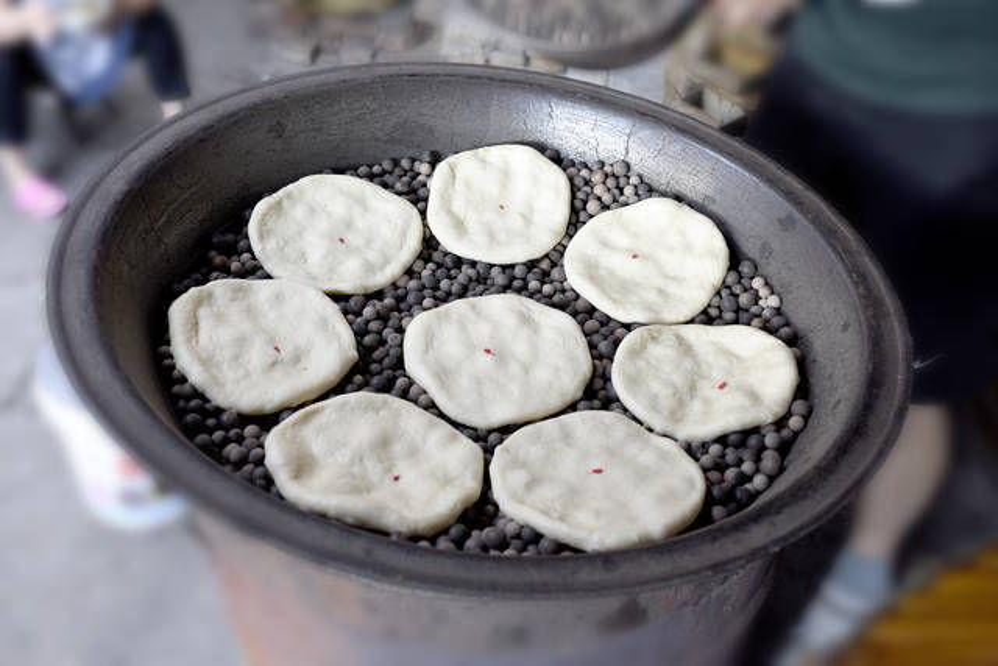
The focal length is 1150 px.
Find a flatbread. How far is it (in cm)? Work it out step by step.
Pixel: (375, 464)
Opposite edges: (265, 445), (481, 482)
Apparent span = √((481 - 265)² + (482 - 445)²) = 219 px
Physical span ≈ 15.0 cm
Depth = focal length × physical span / apparent span = 1150 × 15.0 / 219 = 78.8 cm
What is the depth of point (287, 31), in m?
1.109
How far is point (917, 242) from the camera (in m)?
1.071
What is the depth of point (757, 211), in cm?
92.5
